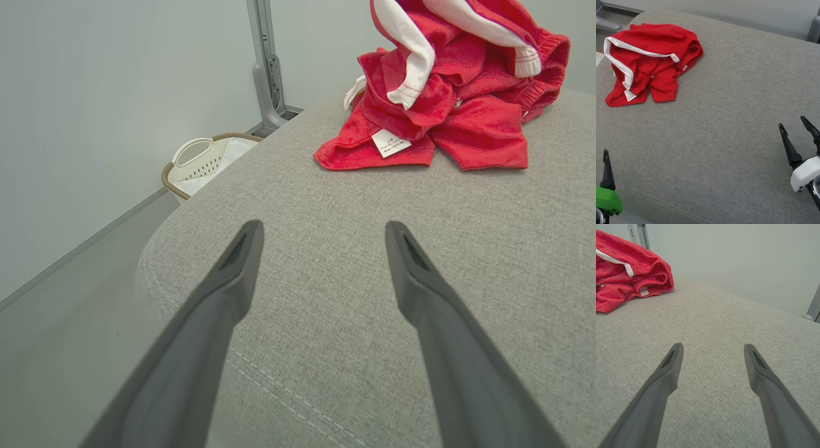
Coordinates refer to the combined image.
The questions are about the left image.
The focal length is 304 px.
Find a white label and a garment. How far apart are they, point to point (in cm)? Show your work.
White label: at (390, 142), depth ~ 25.7 cm
Garment: at (451, 92), depth ~ 24.7 cm
Gap in the image plane ~ 6.2 cm
Depth gap = 25.7 - 24.7 = 1.0 cm
Distance = sqrt(gap in the image plane**2 + depth gap**2) = sqrt(6.2**2 + 1.0**2) = 6.3 cm
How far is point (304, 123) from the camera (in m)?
0.331
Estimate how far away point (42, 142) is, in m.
0.476
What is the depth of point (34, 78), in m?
0.439
